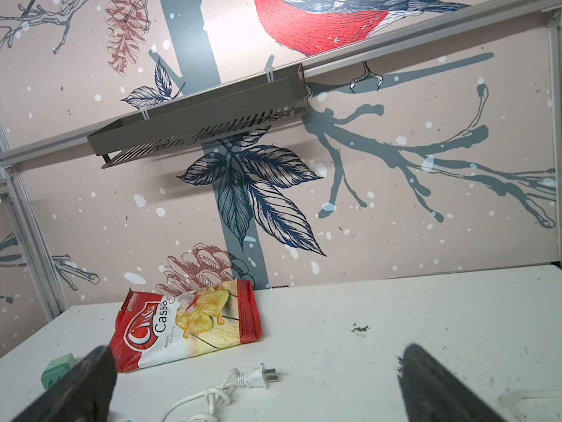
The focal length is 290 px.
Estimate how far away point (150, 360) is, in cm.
49.1
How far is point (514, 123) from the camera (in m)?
0.503
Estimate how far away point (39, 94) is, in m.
0.726
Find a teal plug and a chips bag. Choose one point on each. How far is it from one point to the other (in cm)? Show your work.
Teal plug: pixel (54, 366), depth ≈ 51.5 cm
Chips bag: pixel (169, 329), depth ≈ 52.5 cm
Difference across the image ≈ 21.0 cm
Depth difference = 52.5 − 51.5 = 1.0 cm
Total distance = √(difference across the image² + depth difference²) = √(21.0² + 1.0²) = 21.0 cm
